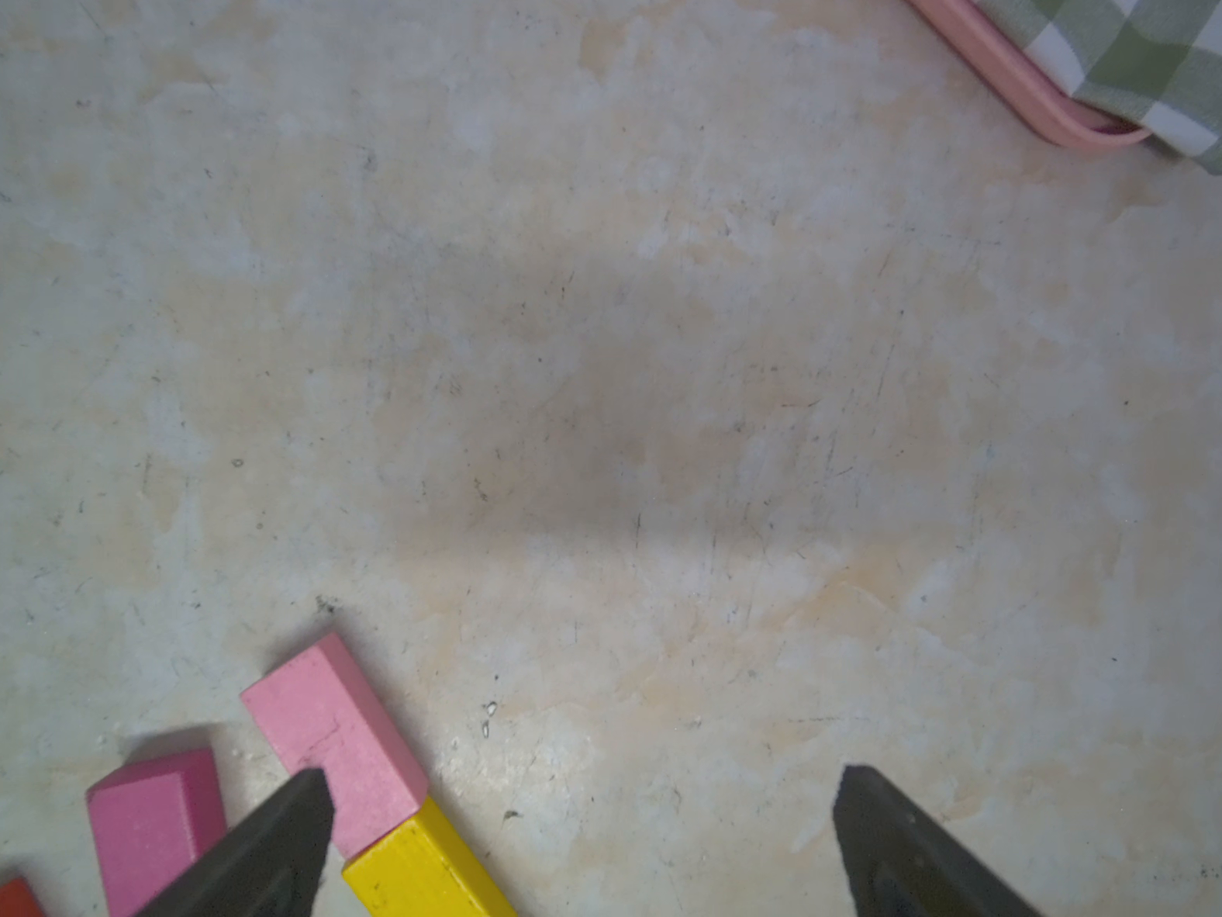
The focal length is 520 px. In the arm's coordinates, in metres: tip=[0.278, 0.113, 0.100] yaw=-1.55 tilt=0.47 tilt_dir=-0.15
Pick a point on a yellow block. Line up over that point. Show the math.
Yellow block: pixel (420, 876)
Going straight down, the gripper lands at: (571, 629)
Gap right in the picture ≈ -0.047 m
Gap up in the picture ≈ -0.068 m
Picture right, in the arm's axes = (cos(yaw), sin(yaw)) = (cos(-1.55), sin(-1.55)) = (0.021, -1.000)
Picture up, in the arm's axes = (-sin(yaw), cos(yaw)) = (1.000, 0.021)
Move = gap right · picture right + gap up · picture up = -0.047 · (0.021, -1.000) + (-0.068) · (1.000, 0.021) = (-0.069, 0.046) m
Goal = tip + move = (0.278, 0.113) + (-0.069, 0.046) = (0.209, 0.159) m
Distance to move = √((-0.069)² + 0.046²) = 0.083 m
Lined up to begin with (within 0.02 m)? 0.083 ≥ 0.02, so no
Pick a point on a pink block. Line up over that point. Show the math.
Pink block: pixel (322, 718)
Going straight down, the gripper lands at: (571, 629)
Gap right in the picture ≈ -0.077 m
Gap up in the picture ≈ -0.020 m
Picture right, in the arm's axes = (cos(yaw), sin(yaw)) = (cos(-1.55), sin(-1.55)) = (0.021, -1.000)
Picture up, in the arm's axes = (-sin(yaw), cos(yaw)) = (1.000, 0.021)
Move = gap right · picture right + gap up · picture up = -0.077 · (0.021, -1.000) + (-0.020) · (1.000, 0.021) = (-0.022, 0.077) m
Goal = tip + move = (0.278, 0.113) + (-0.022, 0.077) = (0.256, 0.190) m
Distance to move = √((-0.022)² + 0.077²) = 0.080 m
Lined up to begin with (within 0.02 m)? 0.080 ≥ 0.02, so no
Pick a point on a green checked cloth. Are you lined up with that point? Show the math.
Green checked cloth: pixel (1196, 61)
Going straight down, the gripper lands at: (571, 629)
Gap right in the picture ≈ 0.212 m
Gap up in the picture ≈ 0.186 m
Picture right, in the arm's axes = (cos(yaw), sin(yaw)) = (cos(-1.55), sin(-1.55)) = (0.021, -1.000)
Picture up, in the arm's axes = (-sin(yaw), cos(yaw)) = (1.000, 0.021)
Move = gap right · picture right + gap up · picture up = 0.212 · (0.021, -1.000) + 0.186 · (1.000, 0.021) = (0.190, -0.208) m
Goal = tip + move = (0.278, 0.113) + (0.190, -0.208) = (0.468, -0.095) m
Distance to move = √(0.190² + (-0.208)²) = 0.282 m
Lined up (within 0.02 m)? 0.282 ≥ 0.02, so no
